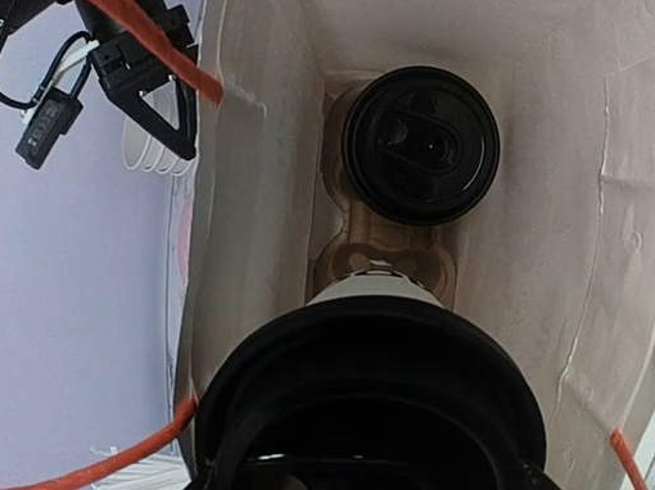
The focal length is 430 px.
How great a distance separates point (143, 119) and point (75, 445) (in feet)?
2.206

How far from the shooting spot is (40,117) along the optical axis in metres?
0.240

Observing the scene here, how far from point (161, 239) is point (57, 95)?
1.634 feet

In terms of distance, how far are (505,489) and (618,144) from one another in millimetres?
272

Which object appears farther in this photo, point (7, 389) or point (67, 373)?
point (67, 373)

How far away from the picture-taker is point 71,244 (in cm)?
60.6

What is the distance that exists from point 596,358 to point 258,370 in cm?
27.4

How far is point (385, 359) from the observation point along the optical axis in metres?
0.080

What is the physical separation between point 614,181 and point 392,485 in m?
0.272

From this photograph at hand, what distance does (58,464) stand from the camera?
613 millimetres

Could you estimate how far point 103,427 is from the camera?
2.220 ft

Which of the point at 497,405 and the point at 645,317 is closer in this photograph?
the point at 497,405

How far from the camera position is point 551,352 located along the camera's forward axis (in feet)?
0.939

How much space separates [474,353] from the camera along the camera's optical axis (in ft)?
0.274

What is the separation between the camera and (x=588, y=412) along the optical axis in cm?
26.2

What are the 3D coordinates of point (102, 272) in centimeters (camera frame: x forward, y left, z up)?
(65.1, 37.2, -4.2)

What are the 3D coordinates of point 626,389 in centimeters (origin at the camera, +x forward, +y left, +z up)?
(24.4, -21.1, -10.2)

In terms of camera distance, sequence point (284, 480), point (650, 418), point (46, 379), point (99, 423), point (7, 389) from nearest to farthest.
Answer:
1. point (284, 480)
2. point (650, 418)
3. point (7, 389)
4. point (46, 379)
5. point (99, 423)

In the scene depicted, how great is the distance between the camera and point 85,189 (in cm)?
60.8

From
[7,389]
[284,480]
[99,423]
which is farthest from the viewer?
[99,423]

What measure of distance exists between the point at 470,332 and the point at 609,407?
262 millimetres

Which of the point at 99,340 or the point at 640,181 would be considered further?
the point at 99,340

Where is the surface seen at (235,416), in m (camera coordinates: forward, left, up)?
(0.084, 0.020, -0.035)
